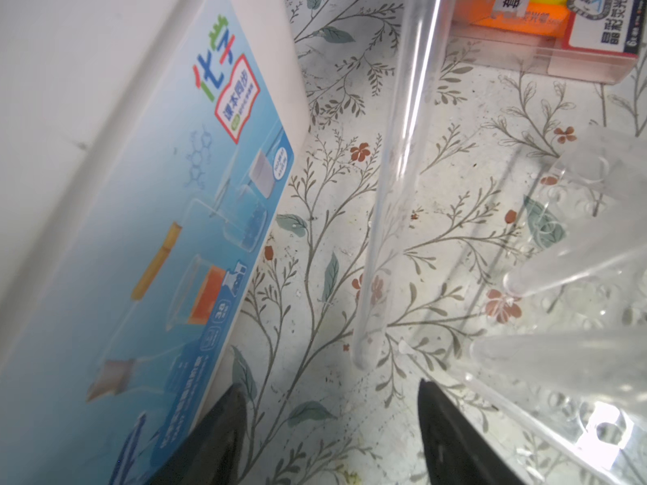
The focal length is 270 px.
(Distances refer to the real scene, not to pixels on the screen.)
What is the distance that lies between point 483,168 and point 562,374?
0.113m

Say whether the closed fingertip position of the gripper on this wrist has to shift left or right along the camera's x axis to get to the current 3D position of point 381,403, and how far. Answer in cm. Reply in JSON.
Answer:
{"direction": "right", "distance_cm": 2.9}

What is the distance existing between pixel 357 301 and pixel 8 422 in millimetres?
137

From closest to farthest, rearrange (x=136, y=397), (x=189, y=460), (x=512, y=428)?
(x=189, y=460) < (x=136, y=397) < (x=512, y=428)

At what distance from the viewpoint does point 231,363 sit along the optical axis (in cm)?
17.1

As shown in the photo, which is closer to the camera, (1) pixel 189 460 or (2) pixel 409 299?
(1) pixel 189 460

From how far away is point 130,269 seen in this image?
0.089 meters

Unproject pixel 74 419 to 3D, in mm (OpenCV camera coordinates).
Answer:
(-75, 50, 84)

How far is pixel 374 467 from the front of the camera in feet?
0.453

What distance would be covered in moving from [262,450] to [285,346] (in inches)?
2.06

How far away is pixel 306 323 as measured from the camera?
167 mm

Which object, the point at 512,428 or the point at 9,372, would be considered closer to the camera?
the point at 9,372

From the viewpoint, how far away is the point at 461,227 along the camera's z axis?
163 mm

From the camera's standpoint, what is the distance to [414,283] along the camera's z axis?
16.0 centimetres

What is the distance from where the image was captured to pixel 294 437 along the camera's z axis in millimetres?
151

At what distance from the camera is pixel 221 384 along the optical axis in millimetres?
168

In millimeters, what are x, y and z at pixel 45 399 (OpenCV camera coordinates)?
(-74, 39, 75)

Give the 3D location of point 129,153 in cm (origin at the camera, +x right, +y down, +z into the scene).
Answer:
(-5.5, -2.3, 7.9)

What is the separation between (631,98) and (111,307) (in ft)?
0.933

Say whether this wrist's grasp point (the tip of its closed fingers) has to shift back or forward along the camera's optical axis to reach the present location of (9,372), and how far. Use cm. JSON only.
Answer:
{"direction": "back", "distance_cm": 2.8}

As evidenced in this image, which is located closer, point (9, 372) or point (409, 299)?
point (9, 372)

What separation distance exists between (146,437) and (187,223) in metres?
0.086

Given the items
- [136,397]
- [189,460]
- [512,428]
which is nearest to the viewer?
[189,460]

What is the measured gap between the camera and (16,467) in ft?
0.239

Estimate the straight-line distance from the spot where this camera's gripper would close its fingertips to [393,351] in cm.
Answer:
6.9

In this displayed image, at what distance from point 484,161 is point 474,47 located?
0.297 ft

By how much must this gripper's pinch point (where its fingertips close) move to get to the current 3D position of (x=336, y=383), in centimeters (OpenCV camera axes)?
(0.5, 2.3, 6.0)
